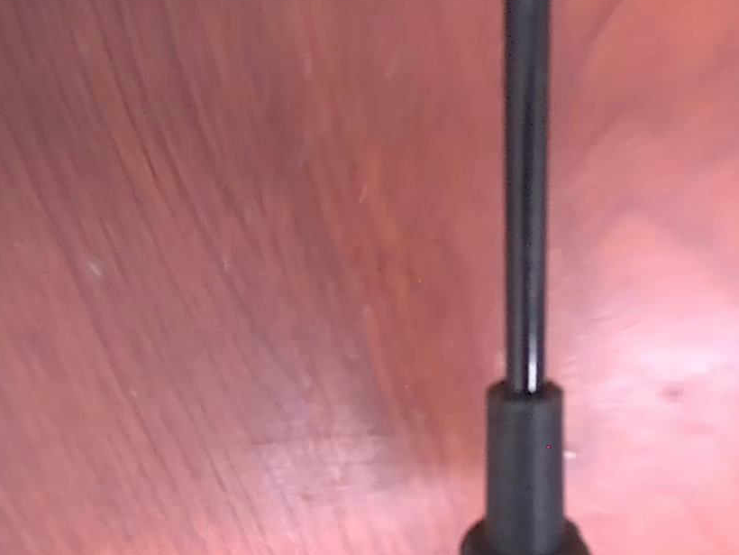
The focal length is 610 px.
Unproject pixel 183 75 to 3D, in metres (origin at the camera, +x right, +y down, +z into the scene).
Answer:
(-0.032, -0.034, 0.134)

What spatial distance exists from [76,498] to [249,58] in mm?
100

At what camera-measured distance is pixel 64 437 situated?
153 mm

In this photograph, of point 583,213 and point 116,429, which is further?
point 116,429

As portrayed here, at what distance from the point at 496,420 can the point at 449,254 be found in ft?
0.217

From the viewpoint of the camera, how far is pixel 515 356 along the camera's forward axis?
2.74 inches

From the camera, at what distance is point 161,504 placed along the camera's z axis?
6.06 inches

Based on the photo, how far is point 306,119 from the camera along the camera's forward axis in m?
0.132

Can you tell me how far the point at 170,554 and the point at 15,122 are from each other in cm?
9.2

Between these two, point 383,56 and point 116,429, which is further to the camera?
point 116,429

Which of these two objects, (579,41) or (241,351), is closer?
(579,41)

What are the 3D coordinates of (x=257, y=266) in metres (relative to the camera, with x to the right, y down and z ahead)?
(-0.021, -0.001, 0.139)

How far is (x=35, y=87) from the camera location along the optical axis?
0.453ft

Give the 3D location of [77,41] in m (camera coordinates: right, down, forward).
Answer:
(-0.050, -0.039, 0.135)

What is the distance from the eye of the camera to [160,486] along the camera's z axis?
153 mm

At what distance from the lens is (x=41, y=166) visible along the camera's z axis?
0.141 m

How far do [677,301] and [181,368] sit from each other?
11.1cm

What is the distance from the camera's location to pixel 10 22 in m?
0.136

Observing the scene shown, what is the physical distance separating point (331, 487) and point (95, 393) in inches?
2.10

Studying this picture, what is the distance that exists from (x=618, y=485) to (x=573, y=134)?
0.080 m

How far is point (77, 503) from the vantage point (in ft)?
0.513
